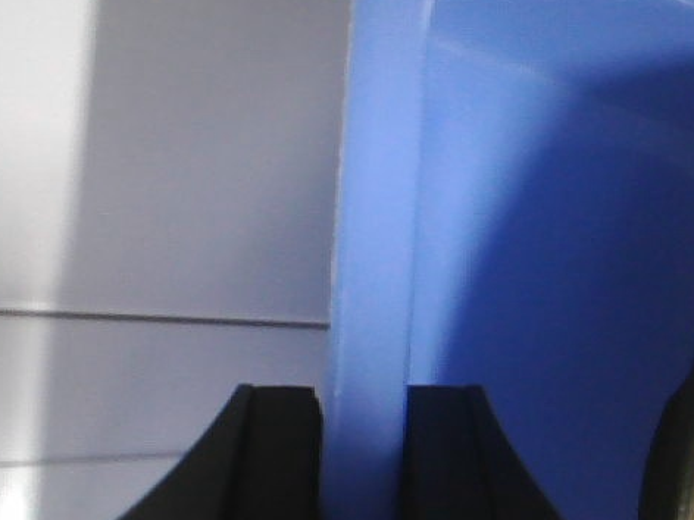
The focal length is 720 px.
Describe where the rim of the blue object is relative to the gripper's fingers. The blue rim is between the two black gripper fingers.
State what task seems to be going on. The gripper seems to be grasping a blue object by its edge, perhaps to move it.
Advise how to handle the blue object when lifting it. Grip the rim firmly and keep it level.
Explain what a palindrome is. A palindrome is a word or phrase that reads the same forwards and backwards.
From this vantage point, how far off is pixel column 688, row 137? That's 7.8 in.
Report the depth value at pixel column 468, row 306. Somewhere near 7.2 in.
From where this photo was taken, how far away is pixel column 128, row 247? 8.1 in, roughly.
the blue tray at column 527, row 257 further than 4 in from cam yep
